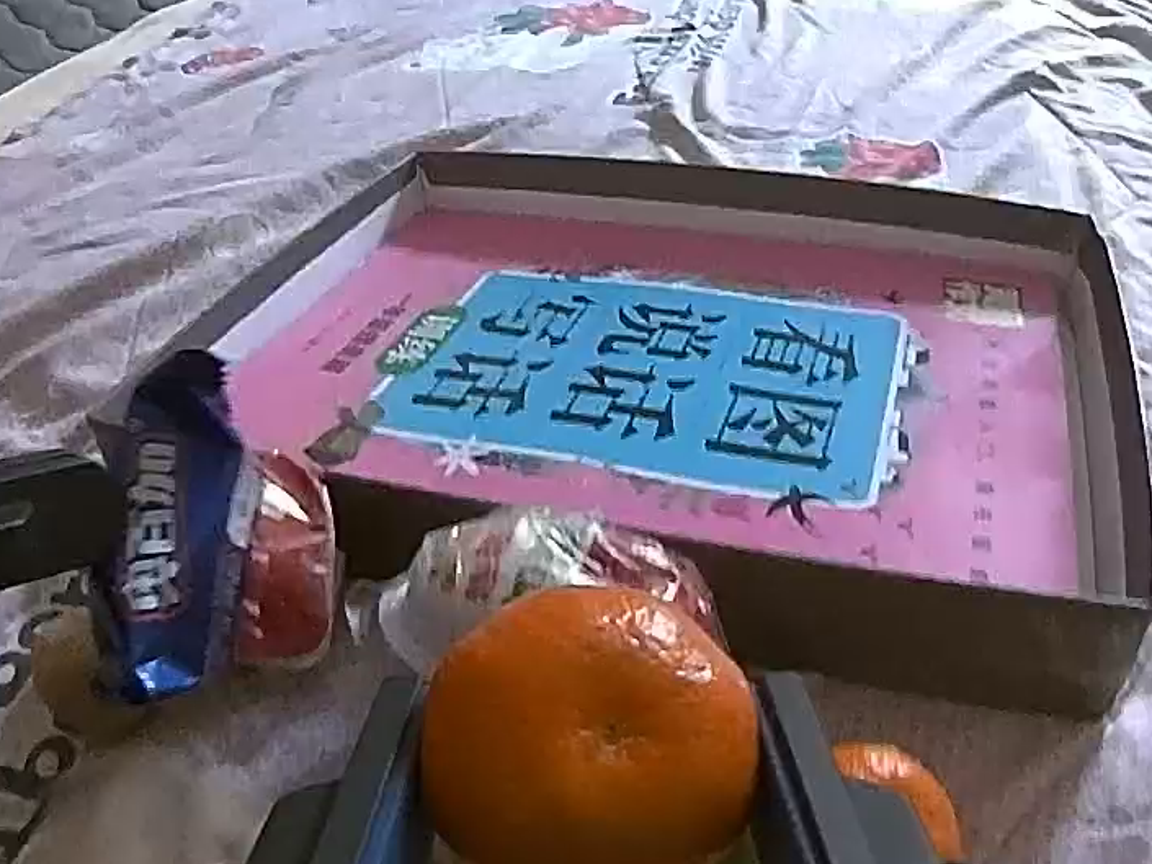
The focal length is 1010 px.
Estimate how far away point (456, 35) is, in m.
0.67
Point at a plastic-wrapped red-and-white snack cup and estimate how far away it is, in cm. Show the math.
Pixel: (492, 559)
Opposite edges: (378, 602), (691, 564)
Size in the image = sqrt((691 - 378)**2 + (602 - 564)**2) = 315 px
True size ~ 6.8 cm
Distance = focal length * true size / size in the image = 1010 * 6.8 / 315 = 21.8 cm
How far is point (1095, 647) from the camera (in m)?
0.20
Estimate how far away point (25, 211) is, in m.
0.50
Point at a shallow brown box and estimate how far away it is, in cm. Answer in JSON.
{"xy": [791, 611], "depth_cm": 22.6}
